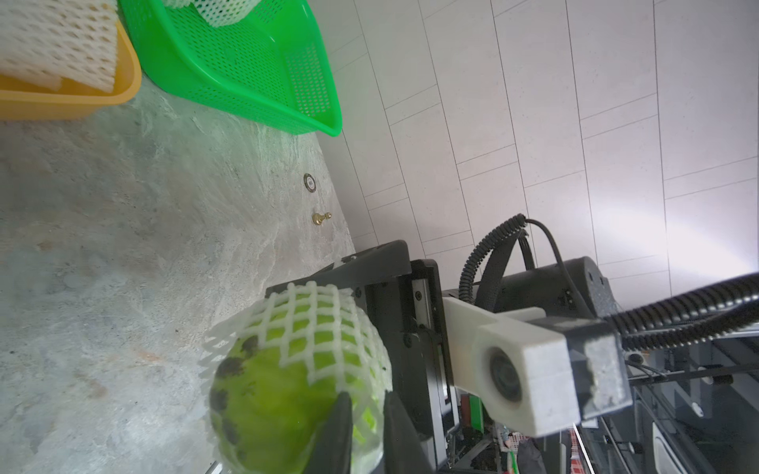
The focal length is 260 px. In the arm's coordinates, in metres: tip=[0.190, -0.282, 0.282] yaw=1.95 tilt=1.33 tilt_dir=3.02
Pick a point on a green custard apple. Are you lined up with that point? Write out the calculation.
Green custard apple: pixel (267, 402)
Going straight down, the gripper lands at: (53, 412)
Error right in the picture ~ -0.022 m, after correcting for the viewing angle (in raw pixels, the point is right of the landing spot)
Error up in the picture ~ -0.001 m
Picture right, in the arm's axes = (cos(yaw), sin(yaw)) = (cos(1.95), sin(1.95)) = (-0.370, 0.929)
Picture up, in the arm's axes = (-sin(yaw), cos(yaw)) = (-0.929, -0.370)
Move = error right * picture right + error up * picture up = -0.022 * (-0.370, 0.929) + (-0.001) * (-0.929, -0.370) = (0.009, -0.020) m
Target = tip + move = (0.190, -0.282) + (0.009, -0.020) = (0.199, -0.302) m
Distance to move = sqrt(0.009**2 + (-0.020)**2) = 0.022 m
Lined up (within 0.02 m)? 0.022 >= 0.02, so no
